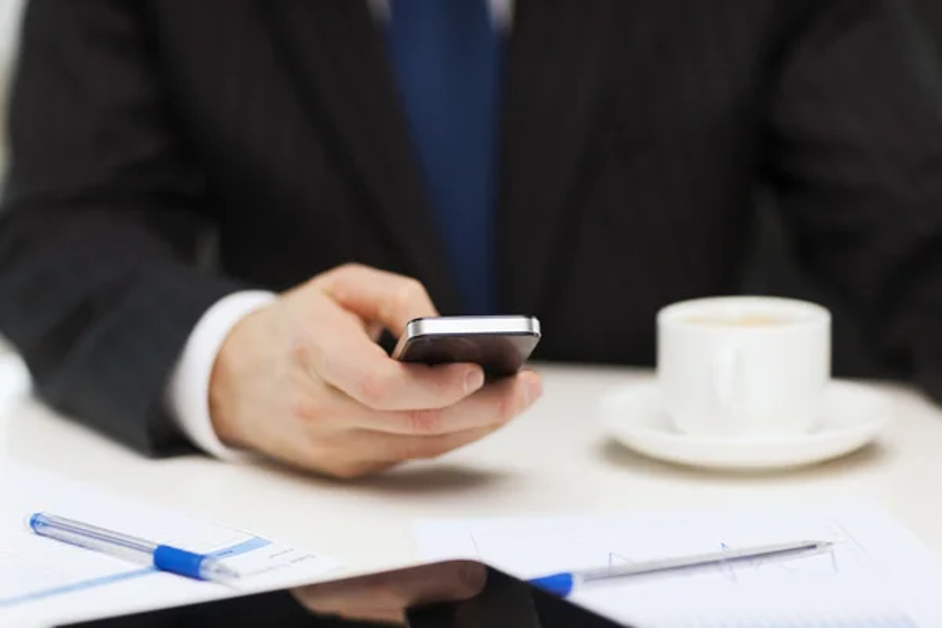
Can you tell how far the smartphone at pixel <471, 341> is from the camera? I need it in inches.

32.9

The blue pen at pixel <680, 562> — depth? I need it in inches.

32.1

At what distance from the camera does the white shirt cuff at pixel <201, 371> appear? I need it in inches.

39.9

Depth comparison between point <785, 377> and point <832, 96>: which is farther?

point <832, 96>

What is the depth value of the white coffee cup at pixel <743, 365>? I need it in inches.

37.6

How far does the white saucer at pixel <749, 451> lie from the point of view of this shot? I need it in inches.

36.8

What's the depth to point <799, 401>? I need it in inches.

38.1

